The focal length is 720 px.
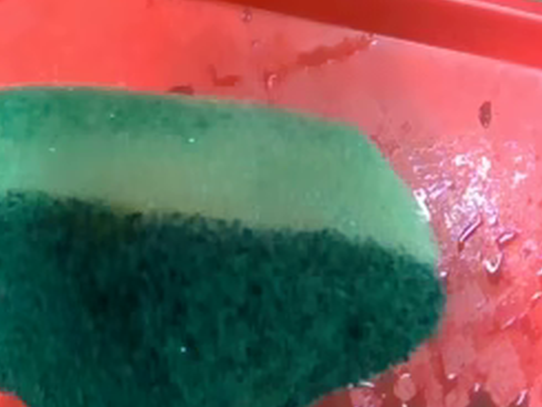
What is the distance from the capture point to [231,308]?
70mm

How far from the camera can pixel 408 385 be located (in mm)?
233

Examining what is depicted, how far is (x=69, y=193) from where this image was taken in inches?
2.65

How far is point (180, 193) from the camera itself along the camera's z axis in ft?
0.227

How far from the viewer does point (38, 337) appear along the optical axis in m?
0.068

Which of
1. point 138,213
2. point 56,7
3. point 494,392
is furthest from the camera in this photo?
point 494,392

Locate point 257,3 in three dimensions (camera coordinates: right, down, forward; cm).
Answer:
(-0.4, -5.0, 18.2)

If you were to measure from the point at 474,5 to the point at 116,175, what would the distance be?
0.152 metres

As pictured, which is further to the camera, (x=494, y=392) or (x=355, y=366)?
(x=494, y=392)

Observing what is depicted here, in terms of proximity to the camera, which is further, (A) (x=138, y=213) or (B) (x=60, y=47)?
(B) (x=60, y=47)

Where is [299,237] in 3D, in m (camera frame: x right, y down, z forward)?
(0.002, 0.003, 0.071)

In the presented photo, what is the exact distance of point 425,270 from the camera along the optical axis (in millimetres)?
76

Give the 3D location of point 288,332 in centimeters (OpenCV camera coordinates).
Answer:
(0.1, 1.3, 7.2)

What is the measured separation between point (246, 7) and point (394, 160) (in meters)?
0.063

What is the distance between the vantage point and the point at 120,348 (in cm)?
6.9

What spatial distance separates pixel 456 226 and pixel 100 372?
0.569ft

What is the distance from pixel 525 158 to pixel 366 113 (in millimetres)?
59

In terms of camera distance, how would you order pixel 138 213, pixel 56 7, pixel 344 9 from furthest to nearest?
pixel 344 9 → pixel 56 7 → pixel 138 213

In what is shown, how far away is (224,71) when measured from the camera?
0.185 m

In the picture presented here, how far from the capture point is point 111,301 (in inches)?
2.68

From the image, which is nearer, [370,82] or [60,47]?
[60,47]

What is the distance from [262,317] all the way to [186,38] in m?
0.121

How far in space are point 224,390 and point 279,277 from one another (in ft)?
0.042
